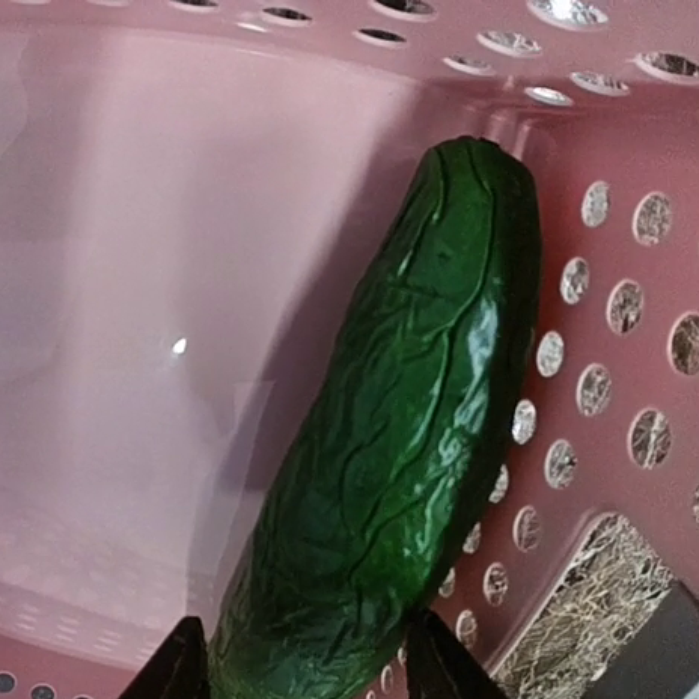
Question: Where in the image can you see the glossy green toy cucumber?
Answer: (409, 437)

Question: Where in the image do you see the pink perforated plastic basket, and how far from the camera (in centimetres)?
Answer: (54, 377), 11 cm

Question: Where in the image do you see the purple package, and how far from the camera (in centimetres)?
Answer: I don't see a purple package.

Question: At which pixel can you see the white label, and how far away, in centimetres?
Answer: I can't find the white label in this picture.

